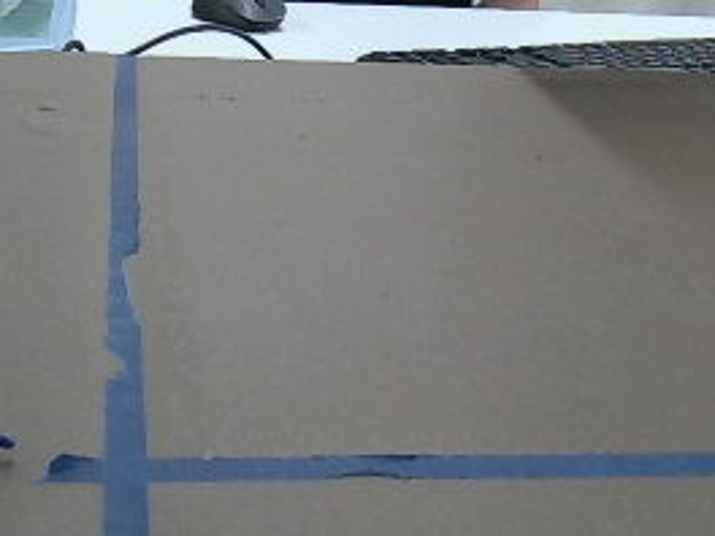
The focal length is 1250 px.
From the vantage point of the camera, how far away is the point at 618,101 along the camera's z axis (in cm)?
63.9

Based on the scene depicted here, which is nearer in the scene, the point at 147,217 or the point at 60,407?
the point at 60,407

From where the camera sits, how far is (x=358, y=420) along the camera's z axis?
318 mm

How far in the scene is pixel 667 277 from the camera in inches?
16.84

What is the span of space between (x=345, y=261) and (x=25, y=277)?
10.5cm

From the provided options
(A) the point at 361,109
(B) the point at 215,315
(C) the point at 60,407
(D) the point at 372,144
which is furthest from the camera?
(A) the point at 361,109

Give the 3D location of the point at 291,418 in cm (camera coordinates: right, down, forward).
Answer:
(-1.7, 3.8, 31.6)

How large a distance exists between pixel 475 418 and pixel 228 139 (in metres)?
0.242

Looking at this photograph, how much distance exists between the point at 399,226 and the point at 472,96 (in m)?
0.196

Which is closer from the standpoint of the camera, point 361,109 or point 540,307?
point 540,307

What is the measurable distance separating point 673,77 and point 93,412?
473 mm

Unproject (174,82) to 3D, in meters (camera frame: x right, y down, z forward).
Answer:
(-0.089, -0.090, 0.607)

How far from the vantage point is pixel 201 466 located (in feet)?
0.953

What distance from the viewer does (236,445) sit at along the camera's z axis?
11.86 inches

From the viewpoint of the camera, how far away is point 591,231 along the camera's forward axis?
1.521 ft

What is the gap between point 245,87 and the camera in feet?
1.994

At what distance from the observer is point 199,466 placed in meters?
0.290

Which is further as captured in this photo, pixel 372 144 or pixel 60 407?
pixel 372 144

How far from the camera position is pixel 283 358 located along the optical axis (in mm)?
347

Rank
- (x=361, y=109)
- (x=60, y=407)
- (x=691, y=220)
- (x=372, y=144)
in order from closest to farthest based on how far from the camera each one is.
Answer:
(x=60, y=407) < (x=691, y=220) < (x=372, y=144) < (x=361, y=109)

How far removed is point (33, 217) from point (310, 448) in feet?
0.569

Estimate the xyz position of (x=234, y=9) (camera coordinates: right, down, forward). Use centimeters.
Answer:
(-11.9, -24.8, 120.5)

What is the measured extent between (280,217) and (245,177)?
4.5 cm
